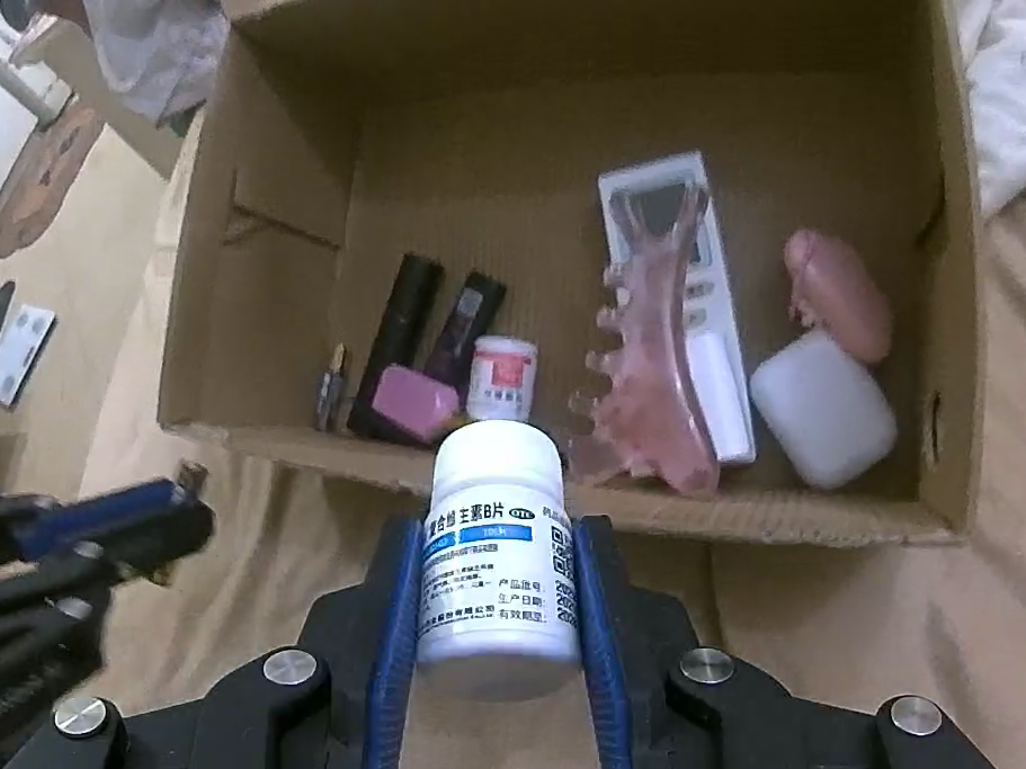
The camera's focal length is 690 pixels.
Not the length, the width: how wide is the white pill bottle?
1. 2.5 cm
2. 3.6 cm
1.
